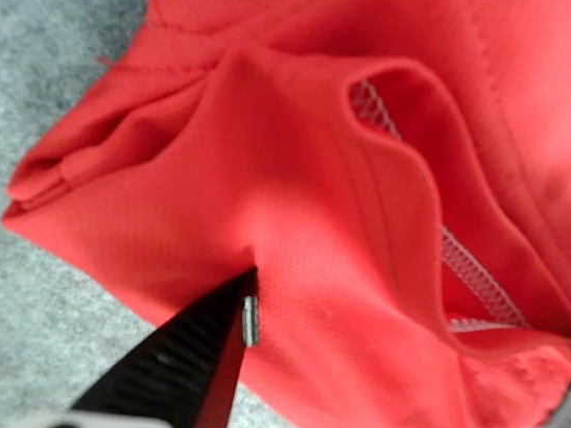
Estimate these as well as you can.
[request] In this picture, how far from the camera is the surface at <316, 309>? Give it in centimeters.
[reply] That's 11.9 centimeters.
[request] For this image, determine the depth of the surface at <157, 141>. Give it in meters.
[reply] About 0.104 meters from the camera.
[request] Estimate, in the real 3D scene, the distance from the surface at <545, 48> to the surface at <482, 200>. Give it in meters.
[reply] They're about 0.035 meters apart.
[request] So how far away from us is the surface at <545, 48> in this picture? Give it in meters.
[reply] Maybe 0.101 meters.
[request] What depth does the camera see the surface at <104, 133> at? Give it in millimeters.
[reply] About 104 millimeters from the camera.
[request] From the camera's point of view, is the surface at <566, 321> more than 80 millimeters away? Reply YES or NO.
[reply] YES
